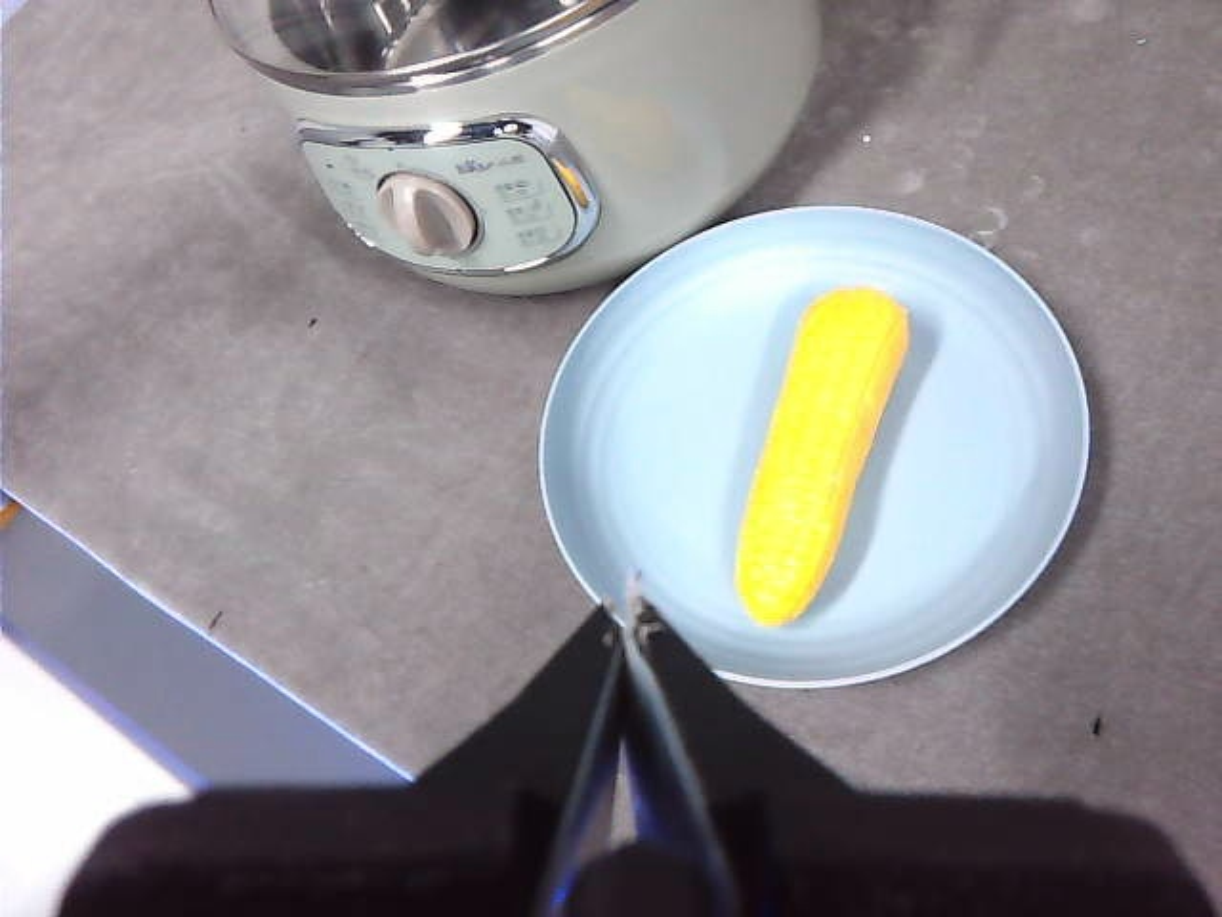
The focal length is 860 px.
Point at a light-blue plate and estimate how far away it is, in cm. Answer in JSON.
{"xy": [669, 381], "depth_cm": 36.8}
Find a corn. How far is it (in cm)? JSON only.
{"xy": [850, 342], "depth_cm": 31.2}
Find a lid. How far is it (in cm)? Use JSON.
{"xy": [325, 46], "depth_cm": 38.4}
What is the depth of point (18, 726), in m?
0.393
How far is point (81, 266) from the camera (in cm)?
52.2
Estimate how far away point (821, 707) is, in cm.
29.7
